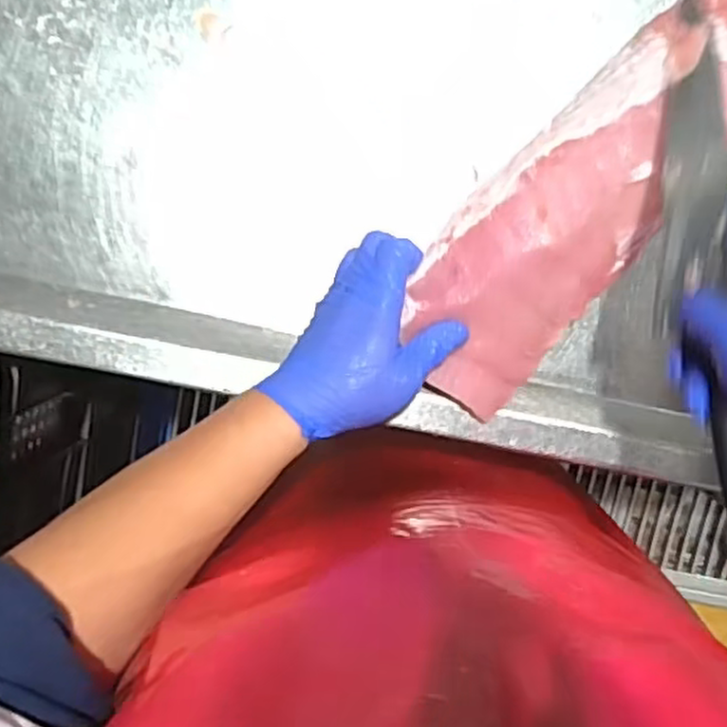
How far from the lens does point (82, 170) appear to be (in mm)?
515

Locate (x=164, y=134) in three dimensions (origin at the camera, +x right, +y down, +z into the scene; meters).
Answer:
(-0.132, -0.154, 0.515)

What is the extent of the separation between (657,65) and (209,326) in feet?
1.126

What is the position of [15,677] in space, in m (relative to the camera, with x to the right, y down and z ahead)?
(-0.149, 0.137, 0.323)

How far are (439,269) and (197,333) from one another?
0.175 m

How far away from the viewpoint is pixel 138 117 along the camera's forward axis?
515mm

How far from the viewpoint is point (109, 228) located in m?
0.521

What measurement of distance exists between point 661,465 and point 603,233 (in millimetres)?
179

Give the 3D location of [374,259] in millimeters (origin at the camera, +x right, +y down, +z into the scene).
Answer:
(9, -63, 458)

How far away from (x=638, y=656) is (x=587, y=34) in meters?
0.415

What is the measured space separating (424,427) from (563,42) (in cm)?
28.8

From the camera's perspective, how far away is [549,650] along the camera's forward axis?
0.975 feet

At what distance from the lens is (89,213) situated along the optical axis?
0.519 meters

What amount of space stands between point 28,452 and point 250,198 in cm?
39.5

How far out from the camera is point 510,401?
505 mm

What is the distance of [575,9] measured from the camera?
0.511m

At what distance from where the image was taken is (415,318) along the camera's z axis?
0.467 meters

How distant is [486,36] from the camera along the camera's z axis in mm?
513
